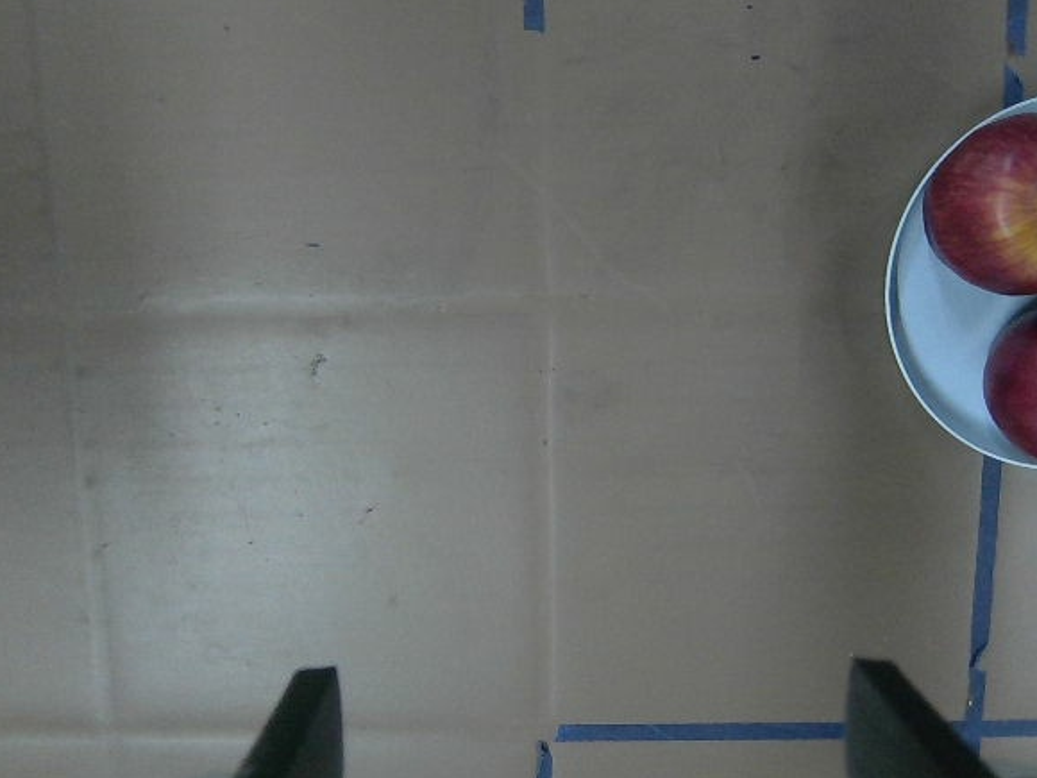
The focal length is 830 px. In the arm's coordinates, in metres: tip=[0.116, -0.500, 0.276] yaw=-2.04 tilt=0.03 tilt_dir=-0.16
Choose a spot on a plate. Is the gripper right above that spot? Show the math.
Plate: at (928, 349)
Spot straight below the gripper: (560, 456)
Offset right in the picture ≈ 0.188 m
Offset up in the picture ≈ 0.052 m
Picture right, in the arm's axes = (cos(yaw), sin(yaw)) = (cos(-2.04), sin(-2.04)) = (-0.452, -0.892)
Picture up, in the arm's axes = (-sin(yaw), cos(yaw)) = (0.892, -0.452)
Move = offset right × picture right + offset up × picture up = 0.188 × (-0.452, -0.892) + 0.052 × (0.892, -0.452) = (-0.039, -0.191) m
New position = tip + move = (0.116, -0.500) + (-0.039, -0.191) = (0.077, -0.691) m
Length of the move = √((-0.039)² + (-0.191)²) = 0.195 m
Lined up (within 0.02 m)? 0.195 ≥ 0.02, so no
